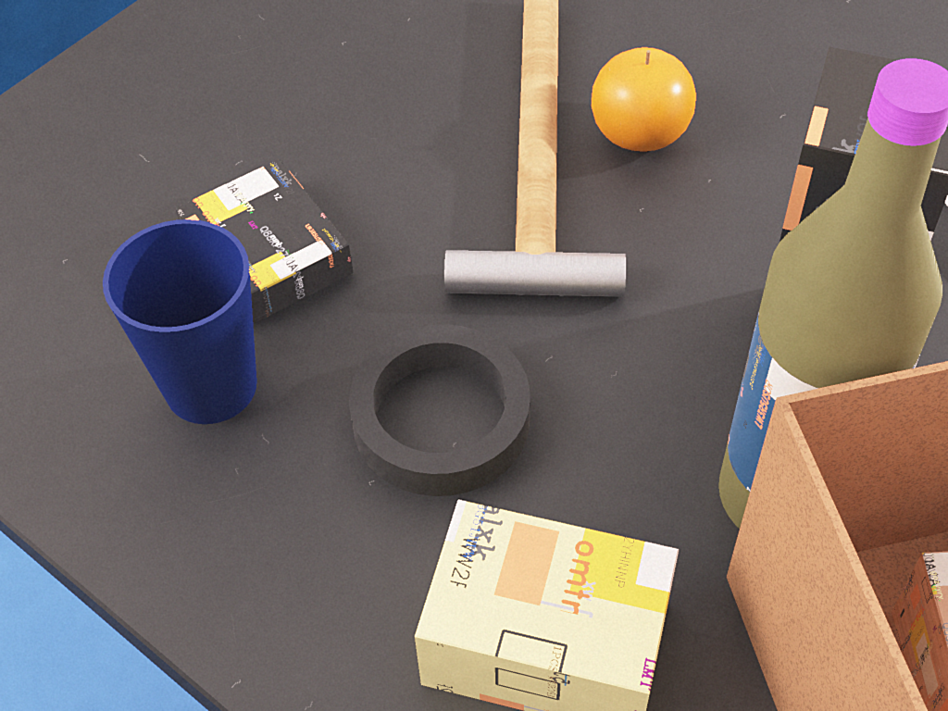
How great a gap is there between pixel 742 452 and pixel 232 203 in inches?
14.22

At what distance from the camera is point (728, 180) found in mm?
898

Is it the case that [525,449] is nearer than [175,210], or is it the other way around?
[525,449]

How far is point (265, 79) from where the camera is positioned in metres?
0.966

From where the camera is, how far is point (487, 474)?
0.756 meters

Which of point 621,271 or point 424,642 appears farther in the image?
point 621,271

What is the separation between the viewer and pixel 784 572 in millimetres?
627

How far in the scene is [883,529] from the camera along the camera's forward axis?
71.5 cm

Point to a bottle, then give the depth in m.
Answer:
(849, 273), 0.571 m

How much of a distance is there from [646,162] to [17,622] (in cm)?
109.3

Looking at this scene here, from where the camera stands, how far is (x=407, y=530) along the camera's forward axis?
0.748m

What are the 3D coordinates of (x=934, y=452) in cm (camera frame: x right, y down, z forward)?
(22.3, 4.7, 65.7)

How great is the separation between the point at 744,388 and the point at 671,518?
107 millimetres

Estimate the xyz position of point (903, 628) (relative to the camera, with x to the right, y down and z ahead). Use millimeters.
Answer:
(219, 139, 691)

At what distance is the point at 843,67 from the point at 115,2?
4.976ft

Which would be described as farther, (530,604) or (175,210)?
(175,210)

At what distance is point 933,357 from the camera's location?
0.809 meters

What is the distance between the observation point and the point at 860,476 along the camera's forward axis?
660mm
